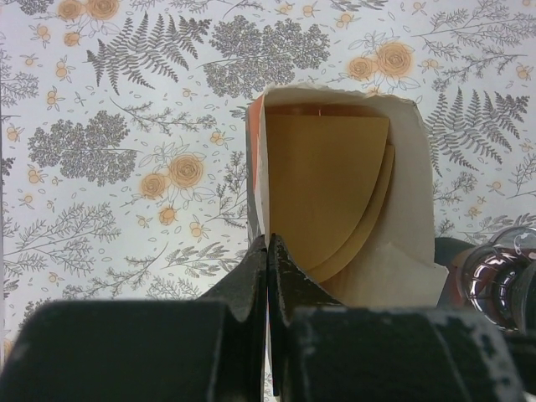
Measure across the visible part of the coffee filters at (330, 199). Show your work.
Actual size ≈ 9.3 cm
Opposite edges: (330, 115), (330, 277)
Size in the image = 277 − 115 = 162 px
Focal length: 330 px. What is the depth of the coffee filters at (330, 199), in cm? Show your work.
Distance from the camera = focal length × actual size / size in the image = 330 × 9.3 / 162 = 18.9 cm
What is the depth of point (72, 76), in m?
0.393
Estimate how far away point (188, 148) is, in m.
0.381
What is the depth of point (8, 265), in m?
0.367
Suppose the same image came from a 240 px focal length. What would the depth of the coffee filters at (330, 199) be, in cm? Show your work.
Distance from the camera = focal length × actual size / size in the image = 240 × 9.3 / 162 = 13.8 cm
